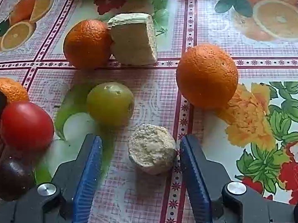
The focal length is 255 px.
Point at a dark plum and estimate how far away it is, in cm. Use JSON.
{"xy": [13, 179], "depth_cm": 11.7}
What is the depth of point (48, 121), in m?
0.14
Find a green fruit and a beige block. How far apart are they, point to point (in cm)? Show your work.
Green fruit: at (110, 103), depth ≈ 13.4 cm
Beige block: at (133, 38), depth ≈ 15.7 cm
Difference in the image plane ≈ 4.0 cm
Depth difference = 15.7 − 13.4 = 2.3 cm
Straight-line distance = √(difference in the image plane² + depth difference²) = √(4.0² + 2.3²) = 4.6 cm
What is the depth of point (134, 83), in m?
0.17
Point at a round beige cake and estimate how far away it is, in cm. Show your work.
Pixel: (152, 148)
Edges: (148, 174), (156, 125)
Size in the image = √((156 − 148)² + (174 − 125)²) = 50 px
Actual size ≈ 2.4 cm
Distance from the camera = focal length × actual size / size in the image = 255 × 2.4 / 50 = 12.2 cm
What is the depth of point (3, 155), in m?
0.15
